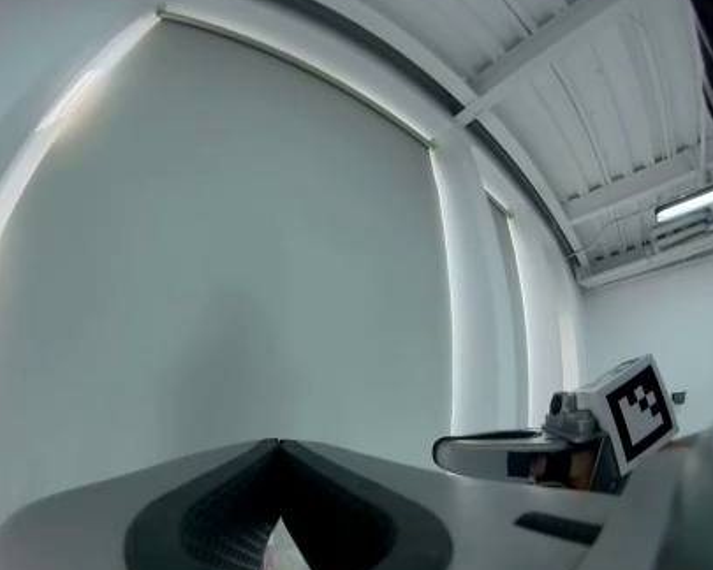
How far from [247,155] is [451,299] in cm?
103.1

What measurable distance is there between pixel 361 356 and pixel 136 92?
1109 mm

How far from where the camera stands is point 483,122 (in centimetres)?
164.9

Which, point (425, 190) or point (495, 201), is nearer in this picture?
point (425, 190)

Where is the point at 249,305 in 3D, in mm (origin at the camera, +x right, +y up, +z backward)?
(-262, -48, -616)

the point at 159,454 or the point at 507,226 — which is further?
the point at 507,226

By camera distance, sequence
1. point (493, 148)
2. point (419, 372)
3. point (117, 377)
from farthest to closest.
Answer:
1. point (493, 148)
2. point (419, 372)
3. point (117, 377)

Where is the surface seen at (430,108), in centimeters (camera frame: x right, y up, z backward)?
(46.9, 101.2, -145.4)

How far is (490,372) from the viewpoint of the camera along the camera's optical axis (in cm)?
104.4

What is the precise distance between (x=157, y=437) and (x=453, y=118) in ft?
6.965

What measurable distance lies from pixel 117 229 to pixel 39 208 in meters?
0.209

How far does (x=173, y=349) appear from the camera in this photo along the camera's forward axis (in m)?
0.466

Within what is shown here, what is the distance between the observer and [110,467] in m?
0.302

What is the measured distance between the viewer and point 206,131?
68.3cm

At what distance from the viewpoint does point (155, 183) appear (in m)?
0.537

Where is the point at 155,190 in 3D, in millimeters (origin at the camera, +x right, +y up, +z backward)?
(-489, 257, -533)

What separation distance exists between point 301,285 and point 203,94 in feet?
2.485

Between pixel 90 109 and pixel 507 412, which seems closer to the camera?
pixel 90 109

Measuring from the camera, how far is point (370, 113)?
135.0 cm

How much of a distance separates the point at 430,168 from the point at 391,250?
2.676ft

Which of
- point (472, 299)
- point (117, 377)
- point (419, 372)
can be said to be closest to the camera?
point (117, 377)

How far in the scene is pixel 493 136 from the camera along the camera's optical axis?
5.733 feet

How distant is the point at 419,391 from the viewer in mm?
940
